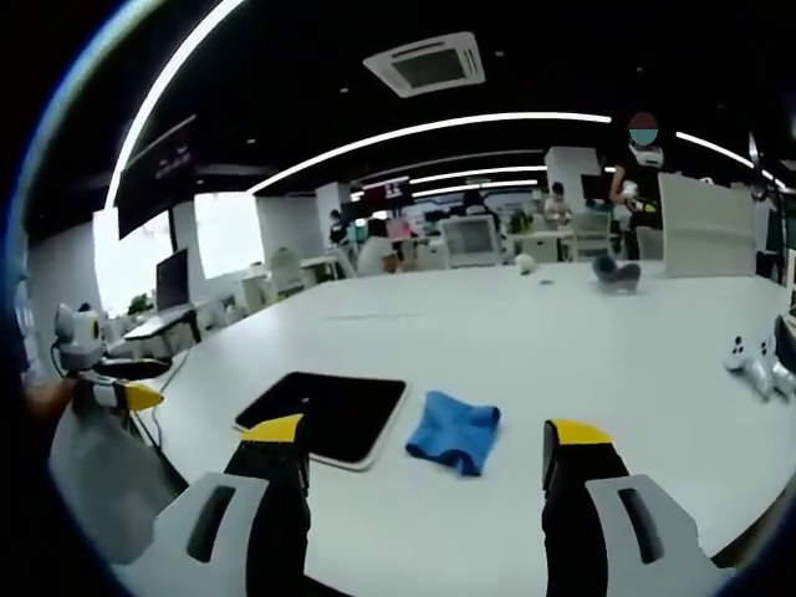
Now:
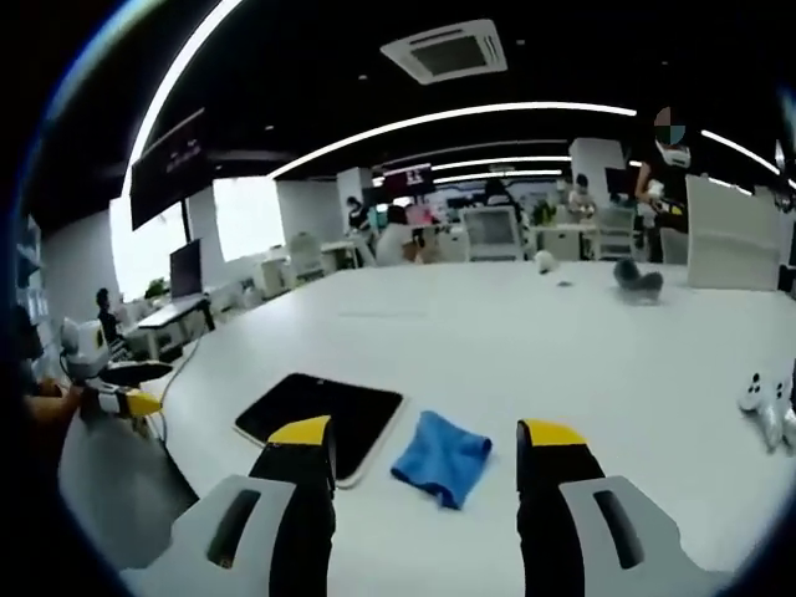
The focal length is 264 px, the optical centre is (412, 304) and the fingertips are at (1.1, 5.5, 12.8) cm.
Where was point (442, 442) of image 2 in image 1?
[451, 417]
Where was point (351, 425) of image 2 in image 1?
[359, 413]
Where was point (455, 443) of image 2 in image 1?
[464, 416]
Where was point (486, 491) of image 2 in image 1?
[502, 458]
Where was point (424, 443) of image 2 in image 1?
[434, 419]
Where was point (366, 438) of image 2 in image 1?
[375, 423]
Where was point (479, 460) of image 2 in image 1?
[490, 430]
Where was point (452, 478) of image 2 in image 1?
[467, 446]
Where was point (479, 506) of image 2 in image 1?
[497, 472]
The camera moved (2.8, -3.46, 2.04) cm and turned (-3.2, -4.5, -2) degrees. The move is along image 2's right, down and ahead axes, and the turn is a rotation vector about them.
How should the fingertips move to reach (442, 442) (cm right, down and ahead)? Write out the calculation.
Match in image 1: (451, 417)
Lens distortion: too large to triangulate
Estimated depth ~ 23.5 cm
Right of the camera ~ 3.0 cm
Down from the camera ~ 13.7 cm
Offset = (right, down, depth) - fingertips = (3.0, 13.7, 23.5) - (1.1, 5.5, 12.8) = (1.9, 8.2, 10.7) cm
Would closing now pinch that exact spot? no
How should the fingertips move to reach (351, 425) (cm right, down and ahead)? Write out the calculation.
Match in image 1: (359, 413)
Lens distortion: too large to triangulate
Estimated depth ~ 29.5 cm
Right of the camera ~ -7.5 cm
Down from the camera ~ 15.0 cm
Offset = (right, down, depth) - fingertips = (-7.5, 15.0, 29.5) - (1.1, 5.5, 12.8) = (-8.6, 9.5, 16.7) cm
Would closing now pinch that exact spot? no
